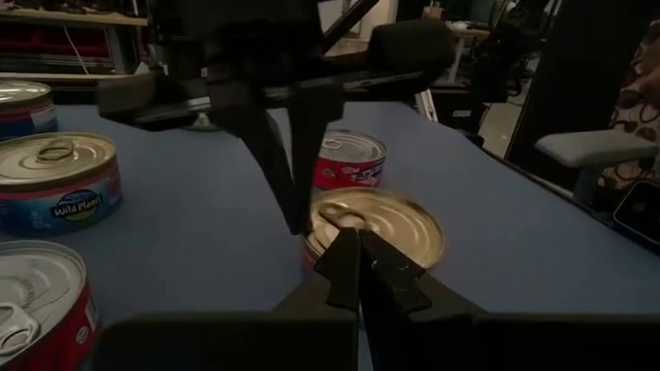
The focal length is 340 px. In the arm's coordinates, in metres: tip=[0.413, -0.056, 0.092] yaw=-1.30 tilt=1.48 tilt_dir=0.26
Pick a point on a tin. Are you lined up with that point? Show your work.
Tin: pixel (60, 180)
Going straight down, the gripper lands: below the picture
Gap right in the picture ≈ -0.182 m
Gap up in the picture ≈ 0.102 m
Picture right, in the arm's axes = (cos(yaw), sin(yaw)) = (cos(-1.30), sin(-1.30)) = (0.267, -0.964)
Picture up, in the arm's axes = (-sin(yaw), cos(yaw)) = (0.964, 0.267)
Move = gap right · picture right + gap up · picture up = -0.182 · (0.267, -0.964) + 0.102 · (0.964, 0.267) = (0.050, 0.203) m
Target = tip + move = (0.413, -0.056) + (0.050, 0.203) = (0.463, 0.147) m
Distance to move = √(0.050² + 0.203²) = 0.209 m
Lined up (within 0.02 m)? 0.209 ≥ 0.02, so no
